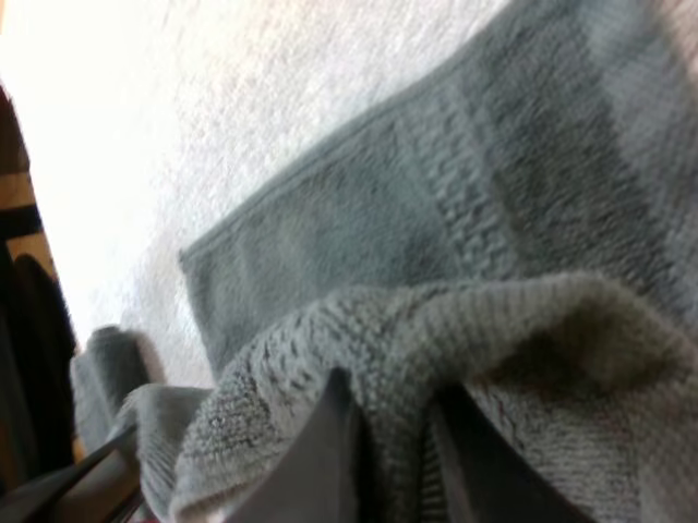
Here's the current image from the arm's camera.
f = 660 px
[request] Tell which is farther away: the point at (472, 90) or the point at (160, 256).
[reply] The point at (160, 256) is further away.
[request] Pick the nearer of the towel at (524, 197) and the point at (287, 205).
[reply] Closer: the towel at (524, 197)
[request] From this vantage point, how far off is the point at (76, 56)?
[reply] Looks like 432 mm.
[request] I want to know how far the point at (629, 51) is from the camera.
[reply] Roughly 139 mm from the viewpoint.
[request] Along the viewing direction, how far away is the point at (551, 149)?
[reply] Roughly 159 mm from the viewpoint.
[request] Camera distance of the point at (659, 65)?
[reply] Around 134 mm.
[request] What's the as-the-crow-flies distance from the point at (76, 56) to the towel at (524, 197)?
[reply] It comes to 365 mm.
